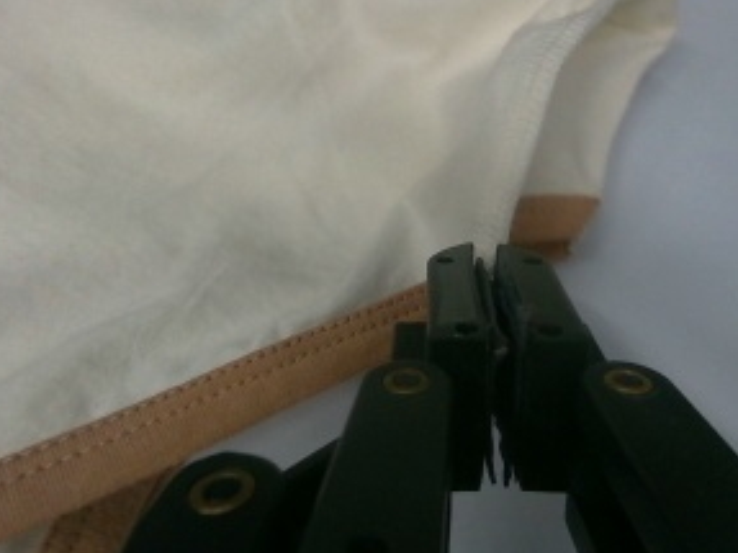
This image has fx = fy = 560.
Q: Tell me how far into the scene the folded cream cloth bag near column 204, row 150 sits, measured from the camera. Use inches.
A: about 7.2 inches
Q: Does pixel column 351, row 78 sit beyond the 3 inches mark from the camera?
A: yes
Q: Next: pixel column 423, row 366 or pixel column 225, row 217, which is closer to the camera?
A: pixel column 423, row 366
Q: distance from camera to pixel column 150, row 453 (inches)?
A: about 4.3 inches
Q: i need the depth for pixel column 21, row 304
Use inches.
A: about 6.3 inches
